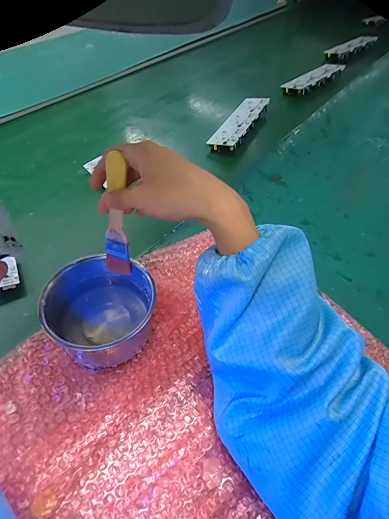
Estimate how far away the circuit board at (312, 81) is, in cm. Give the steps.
Endpoints: (284, 93), (344, 64)
Physical size ≈ 18.6 cm
Size in pixels = √((344 - 284)² + (93 - 64)²) = 67 px
Focal length ≈ 330 px
Distance from the camera = focal length × physical size / size in pixels = 330 × 18.6 / 67 = 91.6 cm
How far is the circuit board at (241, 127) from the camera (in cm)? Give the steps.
Endpoints: (264, 97), (216, 151)
Physical size ≈ 16.4 cm
Size in pixels = √((264 - 216)² + (151 - 97)²) = 72 px
Distance from the camera = focal length × physical size / size in pixels = 330 × 16.4 / 72 = 75.2 cm
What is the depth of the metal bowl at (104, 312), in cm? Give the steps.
Endpoints: (38, 305), (155, 305)
Physical size ≈ 13.5 cm
Size in pixels = 155 - 38 = 117 px
Distance from the camera = focal length × physical size / size in pixels = 330 × 13.5 / 117 = 38.1 cm
